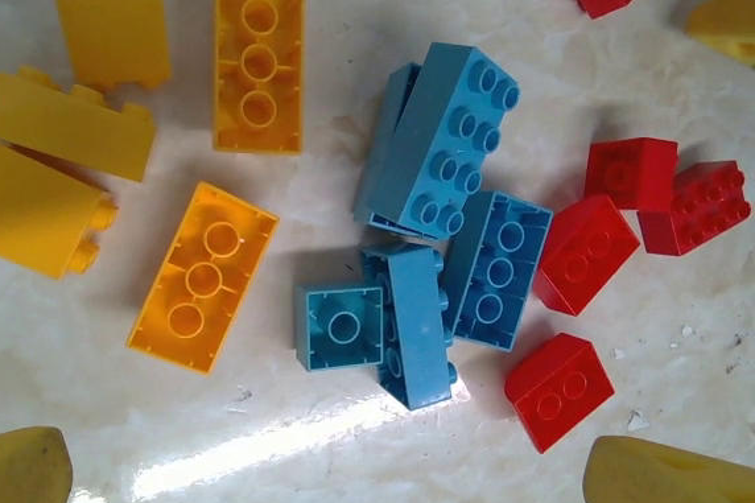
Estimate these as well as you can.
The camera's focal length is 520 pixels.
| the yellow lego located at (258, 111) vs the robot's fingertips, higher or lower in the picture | higher |
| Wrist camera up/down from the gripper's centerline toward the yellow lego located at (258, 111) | up |
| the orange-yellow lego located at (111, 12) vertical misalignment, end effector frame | 7 cm up |
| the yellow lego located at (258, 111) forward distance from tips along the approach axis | 13 cm |
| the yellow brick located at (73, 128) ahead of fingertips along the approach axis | 9 cm |
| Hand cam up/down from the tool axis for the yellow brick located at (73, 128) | up |
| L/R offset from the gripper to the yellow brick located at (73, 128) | 8 cm to the left |
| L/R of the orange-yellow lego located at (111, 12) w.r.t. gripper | left |
